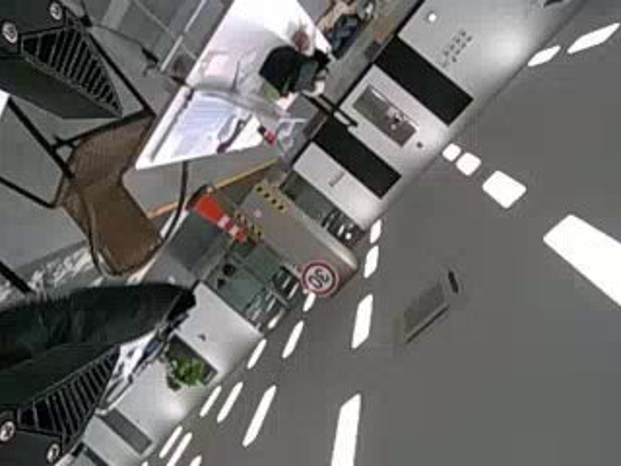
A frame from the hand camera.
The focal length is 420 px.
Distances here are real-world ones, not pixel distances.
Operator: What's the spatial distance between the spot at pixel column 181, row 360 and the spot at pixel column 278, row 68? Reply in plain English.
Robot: Estimated: 9.14 m.
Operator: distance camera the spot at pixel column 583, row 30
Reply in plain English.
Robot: Depth: 6.90 m.
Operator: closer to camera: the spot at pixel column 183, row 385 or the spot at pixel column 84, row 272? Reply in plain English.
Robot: The spot at pixel column 84, row 272, it seems.
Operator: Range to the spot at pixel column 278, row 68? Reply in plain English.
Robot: It's roughly 1.37 m from the lens.
